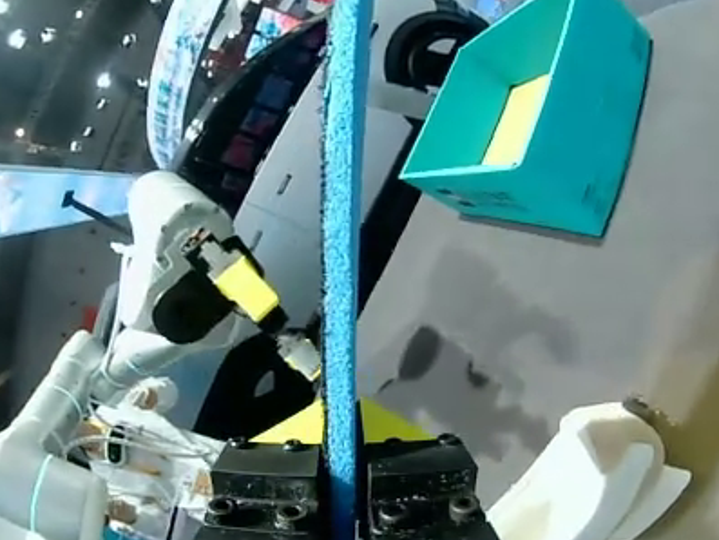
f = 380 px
distance from camera to the shoe @ x=582, y=499: 0.174 m.
Euclidean distance the point at x=643, y=167 to the point at x=660, y=401: 0.245 m.
less depth (the point at x=258, y=216 vs the insole @ x=341, y=207): The insole @ x=341, y=207.
the point at x=306, y=147 range from camera: 2.443 m.
